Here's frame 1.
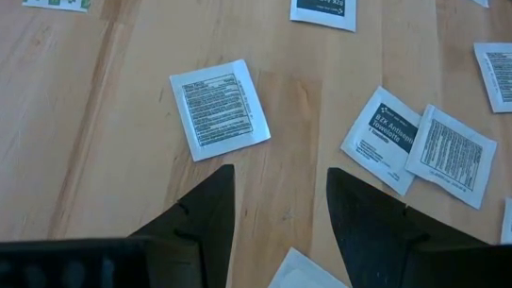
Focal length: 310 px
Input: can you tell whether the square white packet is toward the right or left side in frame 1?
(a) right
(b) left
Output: a
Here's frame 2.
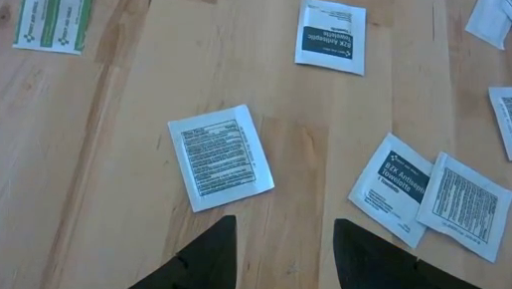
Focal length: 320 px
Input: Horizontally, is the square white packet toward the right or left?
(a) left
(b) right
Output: b
